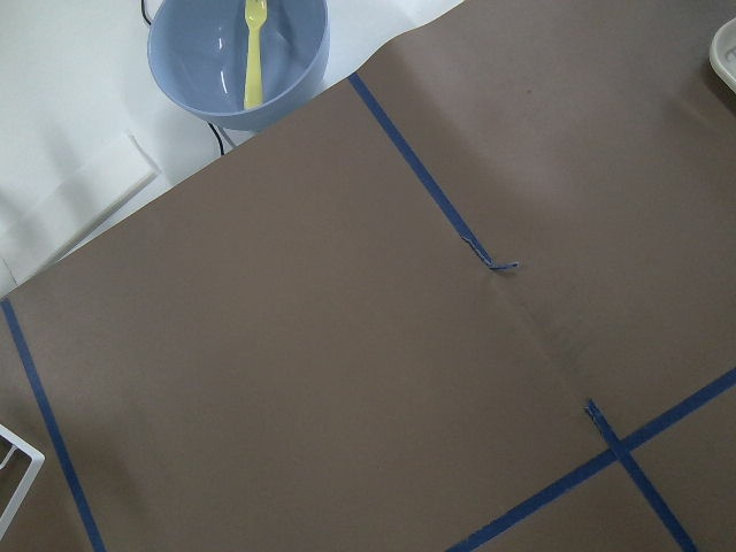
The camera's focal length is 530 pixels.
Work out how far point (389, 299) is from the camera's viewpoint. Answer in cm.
Roughly 45.5 cm.
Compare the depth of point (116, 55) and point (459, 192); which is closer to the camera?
Point (459, 192).
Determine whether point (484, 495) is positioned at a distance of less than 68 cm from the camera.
Yes.
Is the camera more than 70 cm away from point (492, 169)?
No.
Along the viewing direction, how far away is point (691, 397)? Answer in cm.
Roughly 40.0 cm.
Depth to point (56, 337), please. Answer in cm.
Roughly 49.9 cm.
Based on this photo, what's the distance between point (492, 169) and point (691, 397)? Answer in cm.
Roughly 23.7 cm.
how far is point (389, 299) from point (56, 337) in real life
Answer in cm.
Roughly 31.4 cm.
